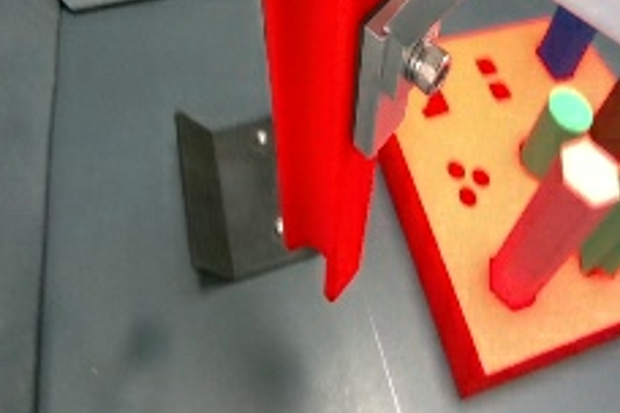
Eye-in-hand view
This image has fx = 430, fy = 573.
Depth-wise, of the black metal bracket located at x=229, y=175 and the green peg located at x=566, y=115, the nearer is the green peg.
